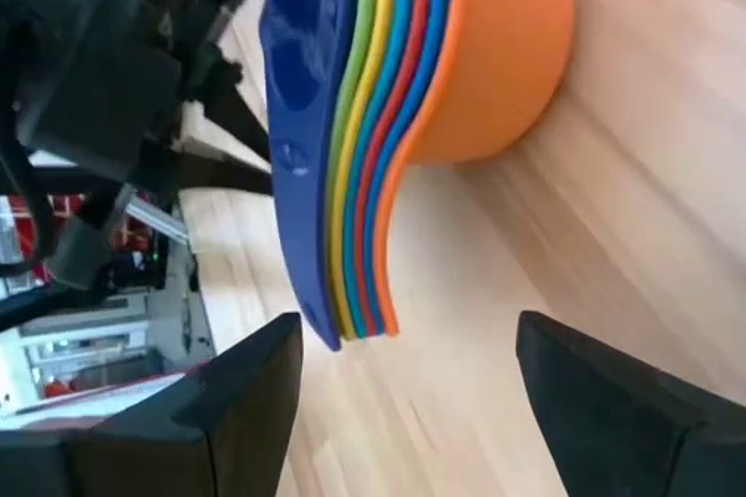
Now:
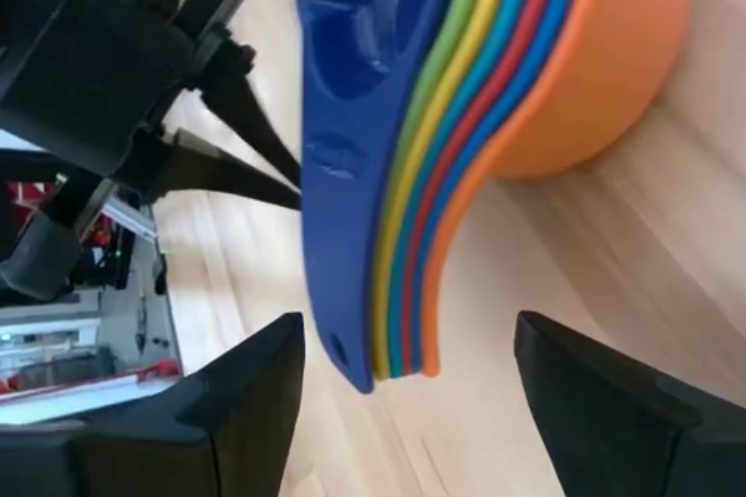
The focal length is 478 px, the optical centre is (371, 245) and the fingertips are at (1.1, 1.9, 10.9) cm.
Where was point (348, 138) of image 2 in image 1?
[297, 142]
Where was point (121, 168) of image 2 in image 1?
[133, 174]
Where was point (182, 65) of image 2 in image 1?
[173, 83]
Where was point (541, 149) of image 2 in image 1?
[462, 138]
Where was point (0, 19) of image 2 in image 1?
[32, 59]
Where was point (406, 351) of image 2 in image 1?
[367, 314]
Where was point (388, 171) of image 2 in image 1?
[326, 169]
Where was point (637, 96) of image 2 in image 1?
[539, 87]
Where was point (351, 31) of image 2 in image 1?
[303, 54]
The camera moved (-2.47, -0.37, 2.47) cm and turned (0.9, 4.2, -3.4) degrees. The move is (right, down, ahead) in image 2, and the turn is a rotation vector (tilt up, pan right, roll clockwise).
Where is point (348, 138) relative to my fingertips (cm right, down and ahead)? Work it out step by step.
In image 1: (297, 142)
Lens distortion: small
Without the rotation = (297, 142) rotated by (-0.9, -4.2, 3.4) degrees = (267, 143)
Shift in x = 267 - 348 = -81 px
Pixels from centre = 267 - 371 = -104 px
Depth = (focal length * move right - pixels from centre * move ahead) / shift = (478 * (-2.47) - (-104) * 2.47) / (-81) = (-1180.66 - (-256.88)) / (-81) = -923.78 / (-81) = 11.4 cm
Right of the camera = (x - centre x) * depth / focal length = (348 - 371) * 11.4 / 478 = -0.5 cm
Down from the camera = (y - centre y) * depth / focal length = (138 - 245) * 11.4 / 478 = -2.6 cm
Offset = (right, down, depth) - fingertips = (-0.5, -2.6, 11.4) - (1.1, 1.9, 10.9) = (-1.6, -4.5, 0.5) cm
Is that point where the fingertips would close? no
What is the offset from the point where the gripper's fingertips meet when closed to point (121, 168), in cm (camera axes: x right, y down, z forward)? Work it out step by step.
In image 1: (133, 174)
Lens distortion: small
Without the rotation = (133, 174) rotated by (-0.9, -4.2, 3.4) degrees = (93, 163)
Shift in x = 93 - 121 = -28 px
Pixels from centre = 93 - 371 = -278 px
Depth = (focal length * move right - pixels from centre * move ahead) / shift = (478 * (-2.47) - (-278) * 2.47) / (-28) = (-1180.66 - (-686.66)) / (-28) = -494 / (-28) = 17.6 cm
Right of the camera = (x - centre x) * depth / focal length = (121 - 371) * 17.6 / 478 = -9.2 cm
Down from the camera = (y - centre y) * depth / focal length = (168 - 245) * 17.6 / 478 = -2.8 cm
Offset = (right, down, depth) - fingertips = (-9.2, -2.8, 17.6) - (1.1, 1.9, 10.9) = (-10.3, -4.7, 6.7) cm
Is that point where the fingertips would close? no
